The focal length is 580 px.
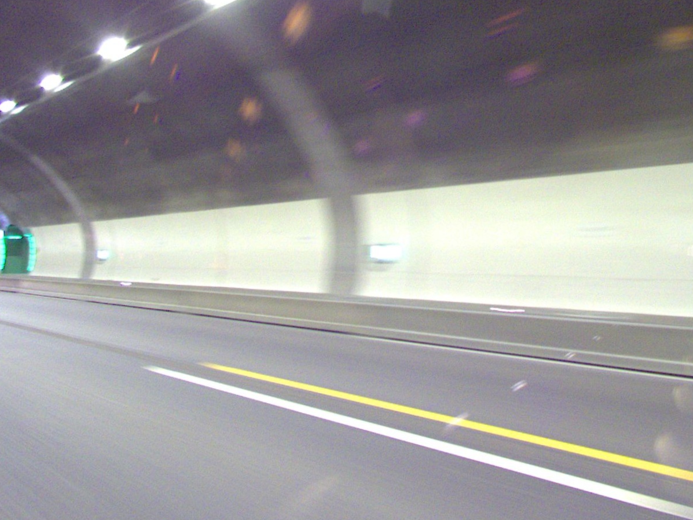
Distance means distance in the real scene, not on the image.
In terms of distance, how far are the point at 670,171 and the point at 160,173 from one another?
19.5 m

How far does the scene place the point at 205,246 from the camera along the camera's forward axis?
79.1 ft

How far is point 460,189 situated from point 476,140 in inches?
56.2

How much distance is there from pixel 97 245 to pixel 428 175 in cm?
2245

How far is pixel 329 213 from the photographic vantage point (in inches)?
727

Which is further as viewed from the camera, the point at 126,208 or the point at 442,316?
the point at 126,208

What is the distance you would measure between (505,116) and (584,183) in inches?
91.1

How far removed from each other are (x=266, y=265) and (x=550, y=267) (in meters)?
11.0

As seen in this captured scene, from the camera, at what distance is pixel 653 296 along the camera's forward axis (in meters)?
11.3

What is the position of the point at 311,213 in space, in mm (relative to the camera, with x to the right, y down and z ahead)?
(-1106, -1489, 19085)

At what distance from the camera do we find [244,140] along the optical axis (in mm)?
19544

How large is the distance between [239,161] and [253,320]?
10124 mm

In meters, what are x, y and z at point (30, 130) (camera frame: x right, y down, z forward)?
(-14.30, -5.79, 27.53)

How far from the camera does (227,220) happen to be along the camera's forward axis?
2277cm

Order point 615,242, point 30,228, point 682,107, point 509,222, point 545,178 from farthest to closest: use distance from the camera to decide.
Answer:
point 30,228, point 509,222, point 545,178, point 615,242, point 682,107

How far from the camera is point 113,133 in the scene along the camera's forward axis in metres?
24.0

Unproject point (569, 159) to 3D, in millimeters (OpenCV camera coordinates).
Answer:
(4950, -2169, 12391)

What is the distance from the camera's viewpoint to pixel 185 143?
71.3 ft

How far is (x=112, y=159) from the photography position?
26.1 m

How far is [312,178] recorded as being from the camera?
18434 millimetres

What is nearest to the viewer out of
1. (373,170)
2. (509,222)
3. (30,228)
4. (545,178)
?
(545,178)

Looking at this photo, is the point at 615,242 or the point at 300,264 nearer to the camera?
the point at 615,242

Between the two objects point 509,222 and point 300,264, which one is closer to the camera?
point 509,222
